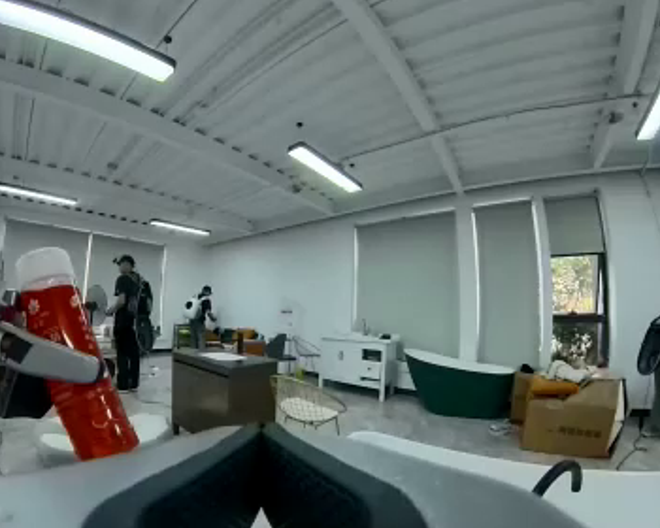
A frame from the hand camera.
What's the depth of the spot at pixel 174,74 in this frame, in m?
~1.727 metres
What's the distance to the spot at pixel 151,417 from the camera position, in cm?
~162.3 centimetres
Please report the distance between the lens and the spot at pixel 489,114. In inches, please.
~92.9 inches
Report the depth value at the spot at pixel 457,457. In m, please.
~0.985 metres
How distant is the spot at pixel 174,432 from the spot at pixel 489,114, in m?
~3.806 metres
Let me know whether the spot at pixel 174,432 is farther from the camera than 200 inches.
no
